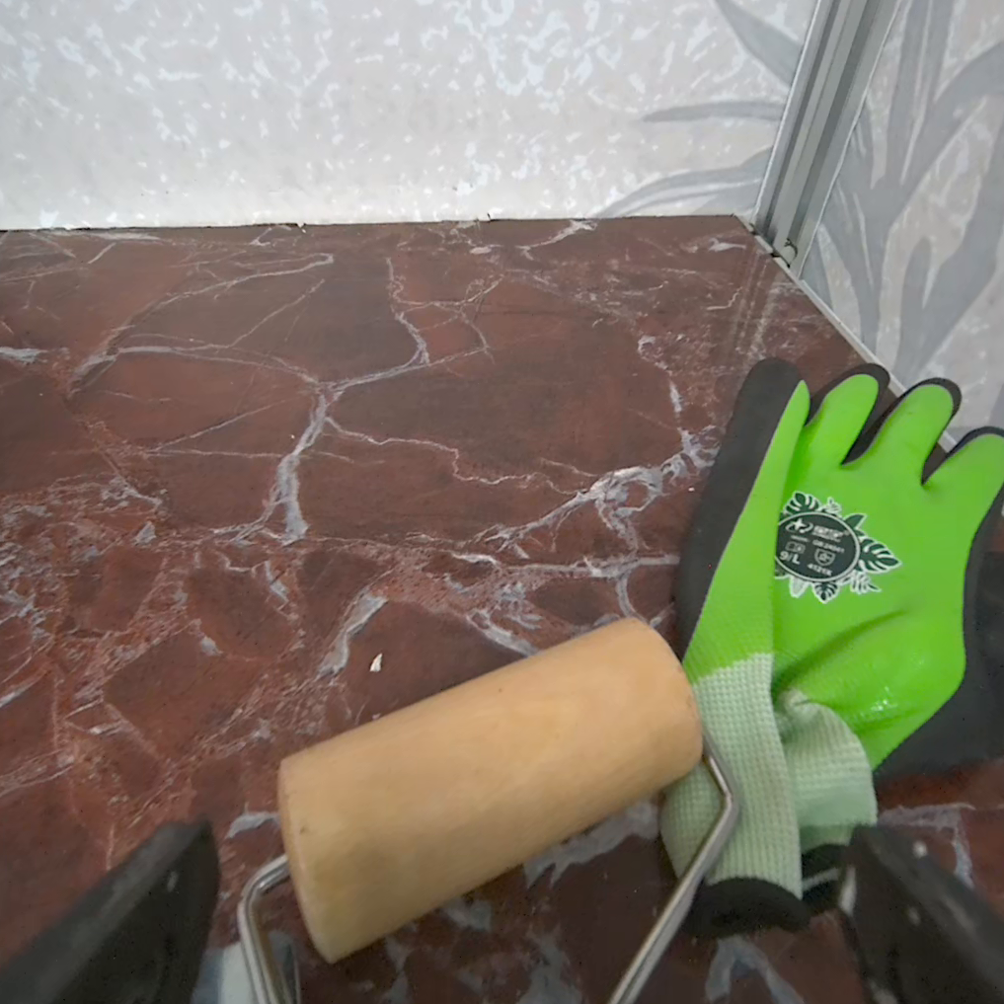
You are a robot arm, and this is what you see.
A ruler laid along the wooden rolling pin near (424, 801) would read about 9.4 cm.
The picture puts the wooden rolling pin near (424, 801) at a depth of 14.1 cm.
